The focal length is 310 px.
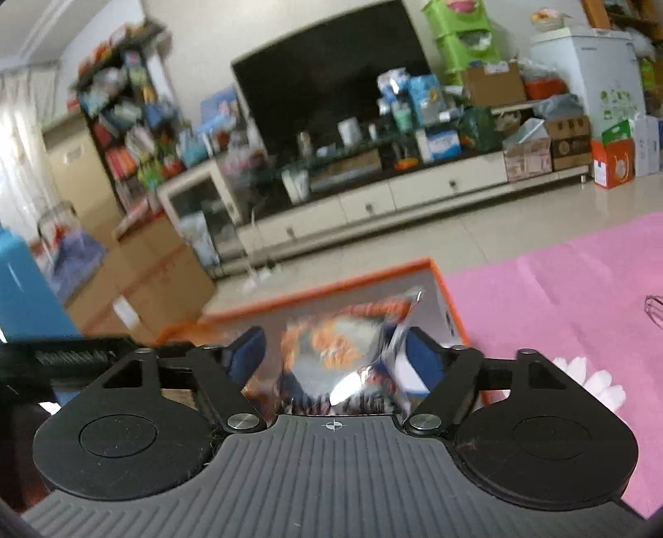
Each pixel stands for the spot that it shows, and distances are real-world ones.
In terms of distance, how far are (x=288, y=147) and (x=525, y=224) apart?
1.30 metres

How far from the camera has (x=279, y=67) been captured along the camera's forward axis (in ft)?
4.74

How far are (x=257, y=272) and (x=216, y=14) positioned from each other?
1848 mm

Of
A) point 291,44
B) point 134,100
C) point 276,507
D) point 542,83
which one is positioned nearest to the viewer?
point 276,507

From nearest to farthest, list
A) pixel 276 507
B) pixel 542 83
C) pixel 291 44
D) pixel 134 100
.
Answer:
pixel 276 507 < pixel 542 83 < pixel 291 44 < pixel 134 100

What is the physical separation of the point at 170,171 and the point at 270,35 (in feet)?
3.63

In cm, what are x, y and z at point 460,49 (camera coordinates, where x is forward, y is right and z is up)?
(128.7, 66.0, 113.5)

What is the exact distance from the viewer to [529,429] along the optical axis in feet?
0.16

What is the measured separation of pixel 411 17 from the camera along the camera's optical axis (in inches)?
57.05

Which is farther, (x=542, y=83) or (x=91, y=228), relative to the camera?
(x=91, y=228)

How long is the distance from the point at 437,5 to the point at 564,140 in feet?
3.20

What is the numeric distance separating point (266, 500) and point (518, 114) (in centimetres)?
167.2

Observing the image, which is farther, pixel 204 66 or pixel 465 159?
pixel 204 66

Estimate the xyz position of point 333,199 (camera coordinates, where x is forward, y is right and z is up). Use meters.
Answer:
(1.437, -0.023, 0.285)

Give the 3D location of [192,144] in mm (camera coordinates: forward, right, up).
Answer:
(1512, -814, 649)

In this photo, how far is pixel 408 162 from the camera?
1406 millimetres

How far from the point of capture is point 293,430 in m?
0.06

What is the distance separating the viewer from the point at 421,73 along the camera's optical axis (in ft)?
4.45

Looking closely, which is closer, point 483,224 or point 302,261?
point 483,224

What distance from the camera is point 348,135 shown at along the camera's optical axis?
1381 mm

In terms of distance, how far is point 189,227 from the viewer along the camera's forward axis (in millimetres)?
1638

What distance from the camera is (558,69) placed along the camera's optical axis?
1.10 metres

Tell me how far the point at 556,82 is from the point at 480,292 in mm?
1548
